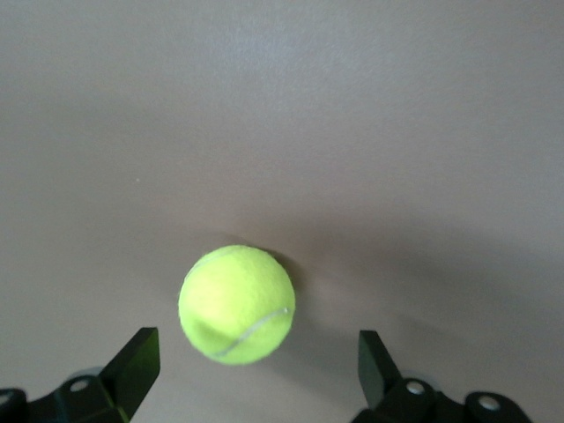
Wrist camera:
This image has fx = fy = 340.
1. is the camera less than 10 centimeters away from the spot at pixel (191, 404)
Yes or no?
no
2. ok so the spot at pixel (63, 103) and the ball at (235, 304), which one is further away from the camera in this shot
spot at pixel (63, 103)
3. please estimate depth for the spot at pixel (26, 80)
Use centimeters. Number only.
22.6
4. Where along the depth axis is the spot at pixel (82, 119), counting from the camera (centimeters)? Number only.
22.4
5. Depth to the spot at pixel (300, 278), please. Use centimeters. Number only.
21.7
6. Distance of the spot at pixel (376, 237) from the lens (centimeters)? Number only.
20.4
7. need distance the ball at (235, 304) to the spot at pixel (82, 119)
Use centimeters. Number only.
16.8
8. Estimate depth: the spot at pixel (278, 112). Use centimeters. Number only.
20.0
